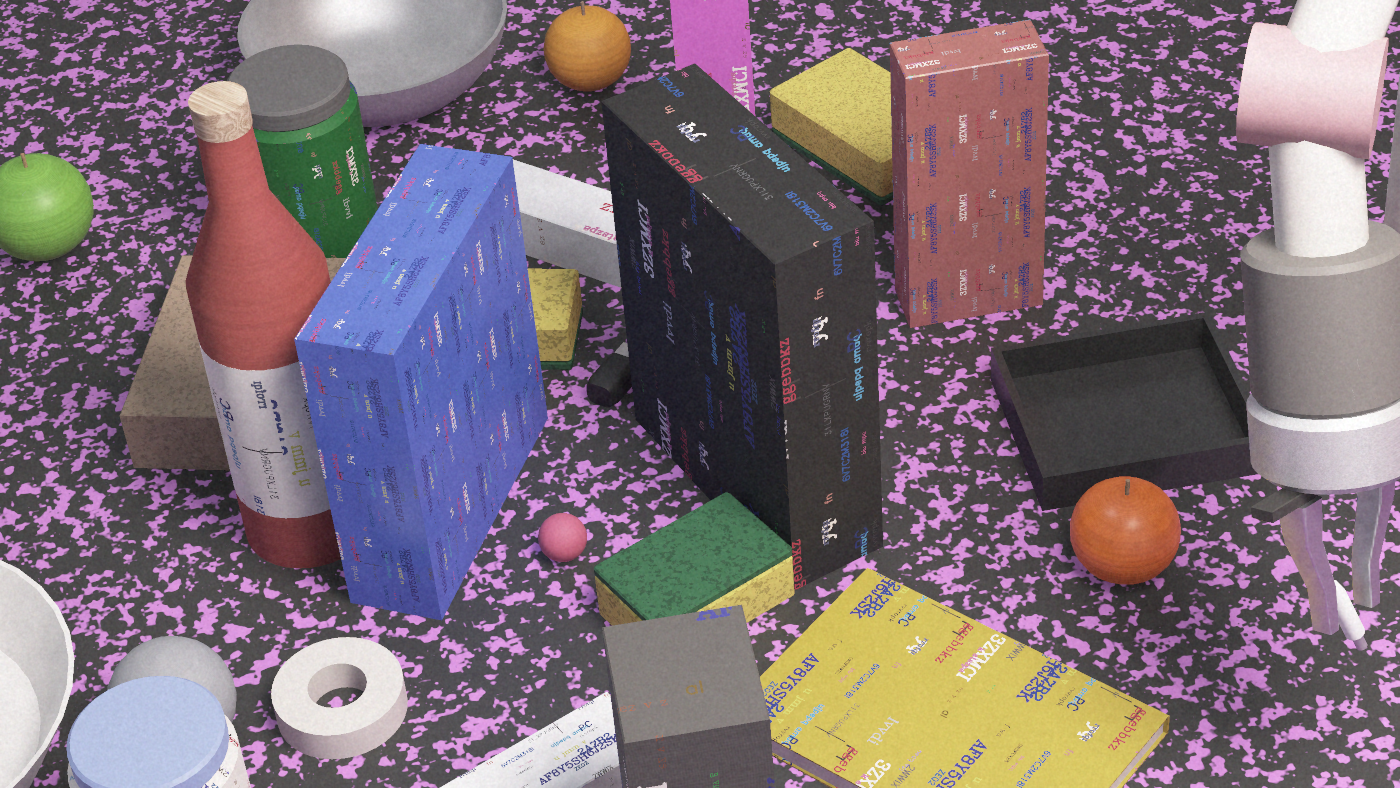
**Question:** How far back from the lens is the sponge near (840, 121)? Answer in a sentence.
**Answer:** The depth is 179cm.

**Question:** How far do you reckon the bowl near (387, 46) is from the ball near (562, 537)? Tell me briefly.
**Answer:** About 55cm, straight-line.

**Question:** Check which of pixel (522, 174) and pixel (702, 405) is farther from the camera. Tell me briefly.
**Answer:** Looks like pixel (522, 174).

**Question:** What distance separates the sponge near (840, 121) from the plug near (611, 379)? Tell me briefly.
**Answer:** Close to 27cm.

